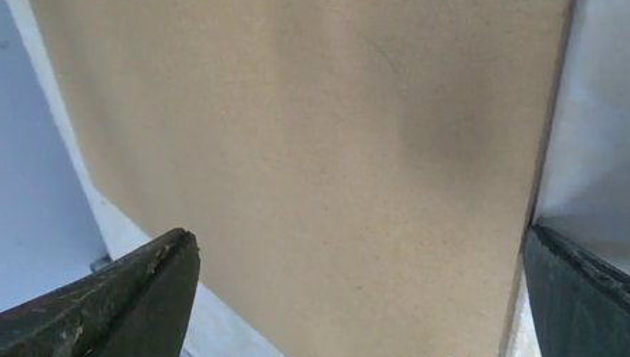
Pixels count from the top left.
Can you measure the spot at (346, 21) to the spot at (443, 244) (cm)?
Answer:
6.8 cm
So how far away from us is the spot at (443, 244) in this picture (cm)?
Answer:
17.1 cm
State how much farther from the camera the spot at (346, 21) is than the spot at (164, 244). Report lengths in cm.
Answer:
2.6 cm
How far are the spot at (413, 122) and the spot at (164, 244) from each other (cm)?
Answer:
6.8 cm
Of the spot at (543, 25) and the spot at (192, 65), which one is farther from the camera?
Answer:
the spot at (192, 65)
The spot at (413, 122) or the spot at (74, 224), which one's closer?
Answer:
the spot at (413, 122)
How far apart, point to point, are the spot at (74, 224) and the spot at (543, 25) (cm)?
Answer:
50.7 cm
